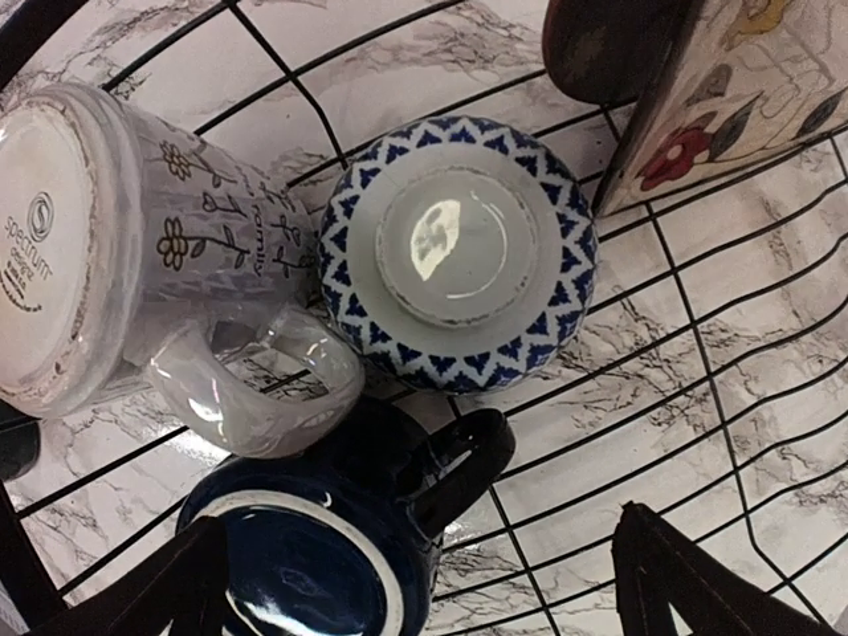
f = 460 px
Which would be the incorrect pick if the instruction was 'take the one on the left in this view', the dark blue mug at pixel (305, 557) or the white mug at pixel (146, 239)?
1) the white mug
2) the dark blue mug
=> 2)
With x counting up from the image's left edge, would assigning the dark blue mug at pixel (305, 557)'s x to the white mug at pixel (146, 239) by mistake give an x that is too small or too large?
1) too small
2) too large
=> 2)
